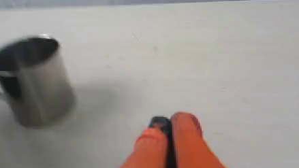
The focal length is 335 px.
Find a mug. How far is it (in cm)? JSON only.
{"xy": [30, 79], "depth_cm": 38.4}
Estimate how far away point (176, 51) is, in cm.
53.9
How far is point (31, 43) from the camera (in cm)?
44.2
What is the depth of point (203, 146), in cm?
9.3
